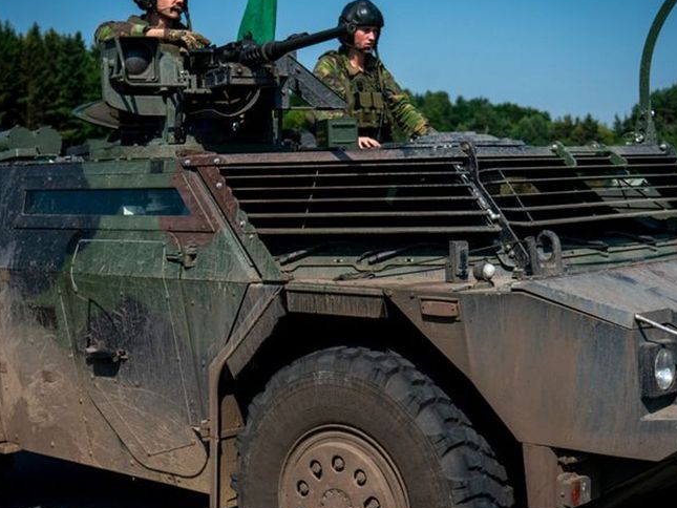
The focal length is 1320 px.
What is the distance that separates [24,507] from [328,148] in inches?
104

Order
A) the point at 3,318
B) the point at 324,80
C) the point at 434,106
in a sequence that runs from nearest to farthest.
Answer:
the point at 3,318 < the point at 324,80 < the point at 434,106

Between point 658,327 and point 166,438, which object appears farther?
point 166,438

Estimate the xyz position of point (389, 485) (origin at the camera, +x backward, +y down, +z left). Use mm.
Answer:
(-4400, 775, -172)

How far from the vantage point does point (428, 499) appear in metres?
4.26

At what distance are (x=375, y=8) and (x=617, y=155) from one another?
2.04 meters

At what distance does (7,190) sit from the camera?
5971 mm

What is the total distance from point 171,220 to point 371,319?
96 centimetres

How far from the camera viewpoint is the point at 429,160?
5071 mm

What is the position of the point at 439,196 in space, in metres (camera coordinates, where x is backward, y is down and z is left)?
(-4.93, -0.21, -0.38)

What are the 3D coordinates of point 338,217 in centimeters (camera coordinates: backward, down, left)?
(-494, -14, 0)

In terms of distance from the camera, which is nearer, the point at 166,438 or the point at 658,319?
the point at 658,319

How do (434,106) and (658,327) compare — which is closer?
(658,327)

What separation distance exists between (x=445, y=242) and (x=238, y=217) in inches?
30.7

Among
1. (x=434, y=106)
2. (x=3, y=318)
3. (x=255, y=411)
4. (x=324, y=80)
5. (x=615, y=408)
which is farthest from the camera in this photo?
(x=434, y=106)

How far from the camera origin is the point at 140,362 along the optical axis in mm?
5296

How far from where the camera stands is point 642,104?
6.69 m

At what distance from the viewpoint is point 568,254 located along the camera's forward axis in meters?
4.98

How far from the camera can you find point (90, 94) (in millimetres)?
42620

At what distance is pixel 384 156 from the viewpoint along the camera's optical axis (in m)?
5.08

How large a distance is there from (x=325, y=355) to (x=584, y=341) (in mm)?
981

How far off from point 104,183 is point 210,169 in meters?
0.60

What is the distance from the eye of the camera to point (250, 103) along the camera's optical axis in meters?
6.12
